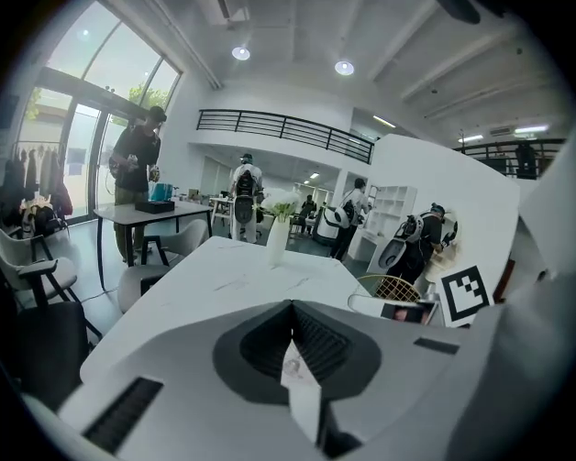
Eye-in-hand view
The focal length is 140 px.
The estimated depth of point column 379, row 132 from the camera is 4.03 metres.
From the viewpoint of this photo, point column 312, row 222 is 4.08 metres away.
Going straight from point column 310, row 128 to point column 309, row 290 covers 4.63 metres.
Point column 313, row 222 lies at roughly 4.10 metres from the camera.
